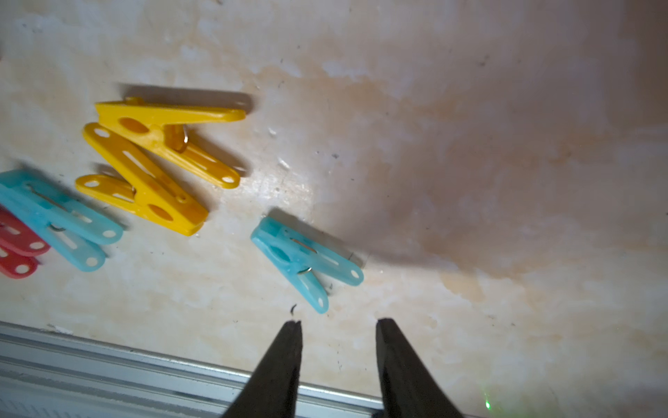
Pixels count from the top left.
The distance between the lens and the surface at (569, 235) is 0.11 m.
Of the surface at (505, 294) and the surface at (309, 150), the shallower in depth is the surface at (309, 150).
The distance from the camera to the teal-blue clothespin at (300, 261) is 0.11 m.
